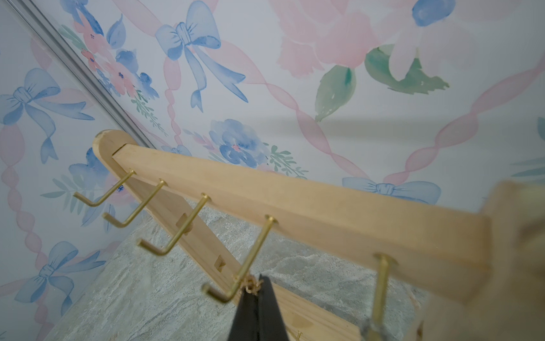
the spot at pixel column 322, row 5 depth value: 233 mm
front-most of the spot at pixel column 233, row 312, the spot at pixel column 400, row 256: the spot at pixel column 400, row 256
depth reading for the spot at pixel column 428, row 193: 355 mm
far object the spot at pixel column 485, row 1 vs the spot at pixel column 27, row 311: the spot at pixel column 27, row 311
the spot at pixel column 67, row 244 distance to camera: 561 mm
